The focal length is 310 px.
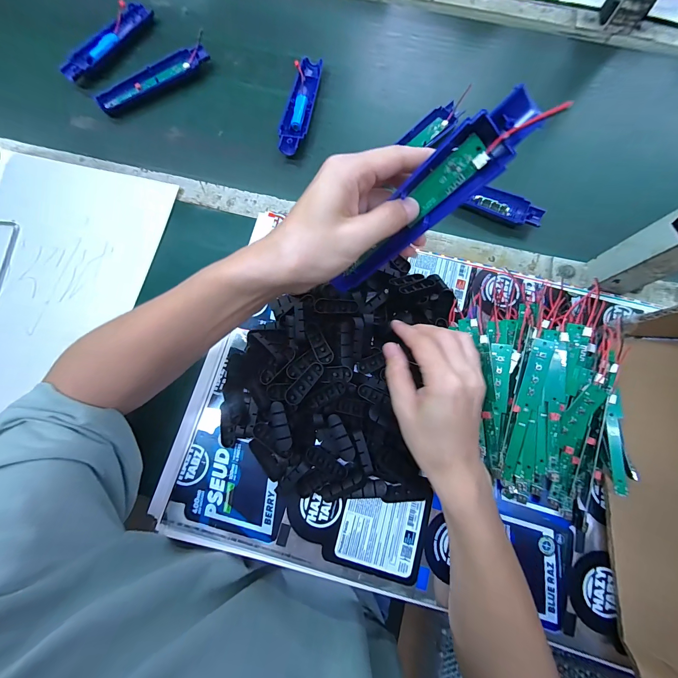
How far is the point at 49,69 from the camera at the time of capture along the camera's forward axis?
1.712 ft

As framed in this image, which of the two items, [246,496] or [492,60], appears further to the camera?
[492,60]

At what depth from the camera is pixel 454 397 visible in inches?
9.72

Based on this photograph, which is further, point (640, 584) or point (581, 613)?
point (640, 584)

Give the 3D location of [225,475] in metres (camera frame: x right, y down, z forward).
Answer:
(-0.120, 0.144, 0.332)

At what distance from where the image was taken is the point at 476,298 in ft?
1.254

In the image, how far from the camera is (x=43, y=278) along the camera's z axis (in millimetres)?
391

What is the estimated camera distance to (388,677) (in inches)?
12.54

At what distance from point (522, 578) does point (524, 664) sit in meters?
0.058

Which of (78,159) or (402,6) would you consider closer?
(78,159)

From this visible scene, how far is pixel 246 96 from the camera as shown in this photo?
46.9 cm

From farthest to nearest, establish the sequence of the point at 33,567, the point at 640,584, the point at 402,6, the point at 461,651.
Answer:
the point at 402,6 → the point at 640,584 → the point at 461,651 → the point at 33,567

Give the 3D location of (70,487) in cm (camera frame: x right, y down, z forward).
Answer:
(-19.0, 10.6, 22.3)

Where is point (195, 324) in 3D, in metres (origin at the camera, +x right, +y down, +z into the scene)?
(-0.110, -0.011, 0.240)

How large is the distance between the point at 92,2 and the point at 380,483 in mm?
848

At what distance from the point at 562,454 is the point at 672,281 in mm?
304

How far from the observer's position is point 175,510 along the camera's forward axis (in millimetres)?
319

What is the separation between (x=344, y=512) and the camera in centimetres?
32.6

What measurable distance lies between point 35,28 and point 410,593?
96.5 centimetres

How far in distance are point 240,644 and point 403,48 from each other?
0.787 m

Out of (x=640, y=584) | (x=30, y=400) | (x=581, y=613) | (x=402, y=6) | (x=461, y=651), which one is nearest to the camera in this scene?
(x=30, y=400)

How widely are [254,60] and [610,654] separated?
84.7 cm

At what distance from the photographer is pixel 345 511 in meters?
0.326
